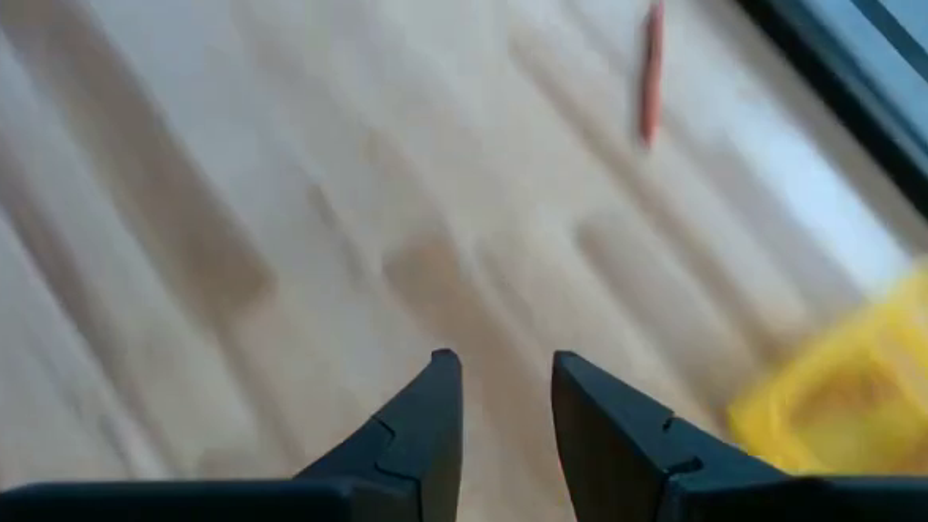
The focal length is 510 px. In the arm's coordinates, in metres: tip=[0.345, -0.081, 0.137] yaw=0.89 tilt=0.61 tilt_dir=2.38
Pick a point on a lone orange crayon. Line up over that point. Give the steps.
Lone orange crayon: pixel (648, 71)
Where the gripper would land: (472, 396)
Offset right in the picture ~ 0.103 m
Offset up in the picture ~ 0.185 m
Picture right, in the arm's axes = (cos(yaw), sin(yaw)) = (cos(0.89), sin(0.89)) = (0.629, 0.777)
Picture up, in the arm's axes = (-sin(yaw), cos(yaw)) = (-0.777, 0.629)
Move = offset right * picture right + offset up * picture up = 0.103 * (0.629, 0.777) + 0.185 * (-0.777, 0.629) = (-0.079, 0.196) m
New position = tip + move = (0.345, -0.081) + (-0.079, 0.196) = (0.266, 0.115) m
Length of the move = sqrt((-0.079)**2 + 0.196**2) = 0.211 m
Lined up already (within 0.02 m)? 0.211 >= 0.02, so no
